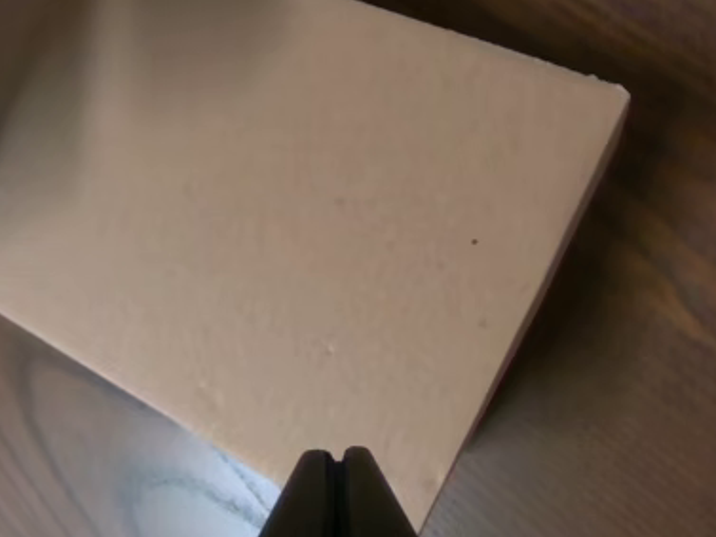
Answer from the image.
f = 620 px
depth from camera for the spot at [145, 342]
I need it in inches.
Looks like 7.4 inches.

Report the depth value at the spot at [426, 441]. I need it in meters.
About 0.164 meters from the camera.

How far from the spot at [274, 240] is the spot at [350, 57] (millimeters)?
Looks like 57 millimeters.

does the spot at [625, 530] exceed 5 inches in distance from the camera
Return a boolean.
true

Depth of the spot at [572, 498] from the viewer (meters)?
Around 0.251 meters.

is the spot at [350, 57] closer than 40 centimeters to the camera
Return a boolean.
true

